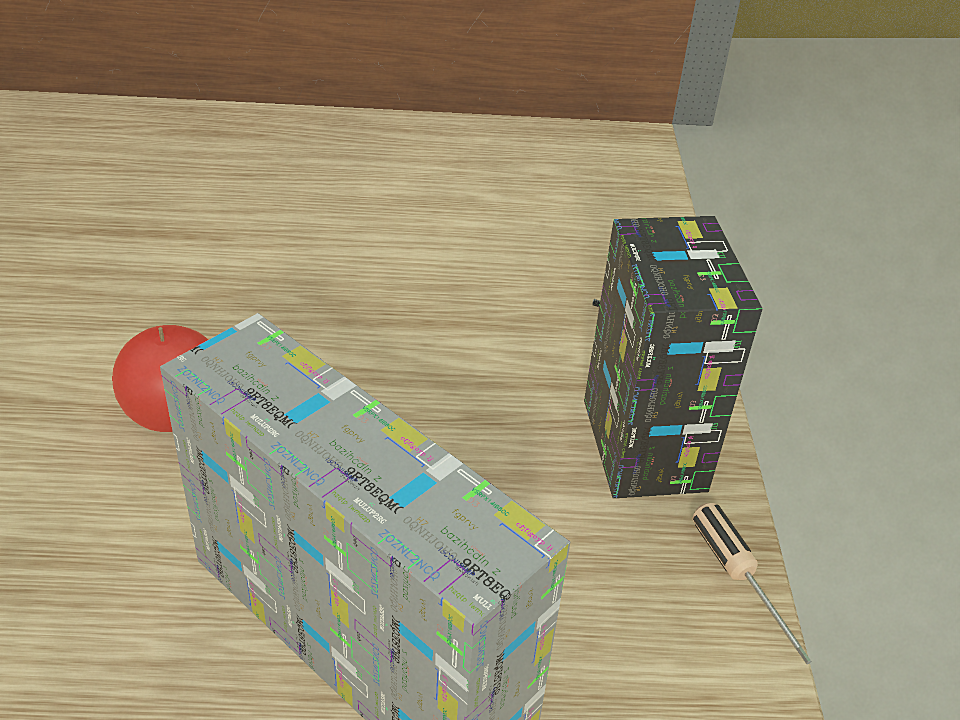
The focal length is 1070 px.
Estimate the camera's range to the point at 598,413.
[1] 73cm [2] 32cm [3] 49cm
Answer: 1
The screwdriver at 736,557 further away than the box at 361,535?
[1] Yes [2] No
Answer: 1
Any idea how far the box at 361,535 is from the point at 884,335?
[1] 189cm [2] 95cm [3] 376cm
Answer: 1
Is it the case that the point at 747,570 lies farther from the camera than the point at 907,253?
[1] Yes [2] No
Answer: 2
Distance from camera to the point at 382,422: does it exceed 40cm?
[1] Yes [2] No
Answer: 1
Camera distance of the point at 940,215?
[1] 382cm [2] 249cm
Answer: 2
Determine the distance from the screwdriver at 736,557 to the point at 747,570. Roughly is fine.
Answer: 1cm
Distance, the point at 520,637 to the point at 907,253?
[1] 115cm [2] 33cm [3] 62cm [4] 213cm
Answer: 4
